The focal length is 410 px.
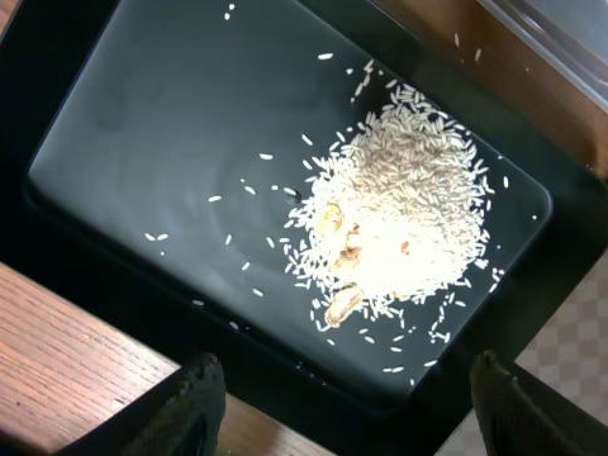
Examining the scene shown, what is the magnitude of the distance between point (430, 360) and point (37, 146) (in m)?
0.24

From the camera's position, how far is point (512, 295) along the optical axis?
8.57 inches

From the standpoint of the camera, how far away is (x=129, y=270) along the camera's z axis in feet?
0.78

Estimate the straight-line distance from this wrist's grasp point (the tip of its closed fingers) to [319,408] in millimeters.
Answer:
153

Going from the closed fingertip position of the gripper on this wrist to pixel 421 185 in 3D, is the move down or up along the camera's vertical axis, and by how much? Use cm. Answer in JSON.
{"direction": "up", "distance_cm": 5.6}

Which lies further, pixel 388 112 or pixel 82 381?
pixel 82 381

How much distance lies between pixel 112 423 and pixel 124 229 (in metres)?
0.18

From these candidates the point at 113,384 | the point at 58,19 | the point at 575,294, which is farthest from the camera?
the point at 113,384

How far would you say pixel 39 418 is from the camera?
26.4 cm

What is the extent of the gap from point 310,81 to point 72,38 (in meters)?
0.11

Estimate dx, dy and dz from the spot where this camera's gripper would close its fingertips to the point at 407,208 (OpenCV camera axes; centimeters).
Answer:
(4.6, -4.4, 11.7)

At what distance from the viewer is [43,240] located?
0.747 ft

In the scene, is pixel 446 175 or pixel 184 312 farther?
pixel 184 312

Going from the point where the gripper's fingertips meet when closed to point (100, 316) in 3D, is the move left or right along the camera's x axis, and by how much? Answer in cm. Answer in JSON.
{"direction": "left", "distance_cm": 10.5}

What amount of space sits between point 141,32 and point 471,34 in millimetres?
166

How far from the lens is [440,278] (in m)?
0.22

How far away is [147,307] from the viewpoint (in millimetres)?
228

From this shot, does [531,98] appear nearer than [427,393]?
Yes

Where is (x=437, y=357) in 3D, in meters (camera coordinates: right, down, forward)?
(0.080, 0.077, 0.237)

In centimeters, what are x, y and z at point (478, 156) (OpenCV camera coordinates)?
(9.3, -3.8, 21.1)

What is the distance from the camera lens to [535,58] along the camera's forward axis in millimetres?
201

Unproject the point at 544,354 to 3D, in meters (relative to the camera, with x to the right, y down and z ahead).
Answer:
(0.144, 0.076, 0.232)

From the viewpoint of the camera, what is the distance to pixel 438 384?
0.23m

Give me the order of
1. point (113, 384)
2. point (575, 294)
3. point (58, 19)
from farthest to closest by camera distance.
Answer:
point (113, 384), point (575, 294), point (58, 19)

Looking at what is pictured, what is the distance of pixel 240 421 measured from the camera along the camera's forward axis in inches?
10.07

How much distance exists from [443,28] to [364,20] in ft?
0.16

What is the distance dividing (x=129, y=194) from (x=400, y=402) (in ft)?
0.64
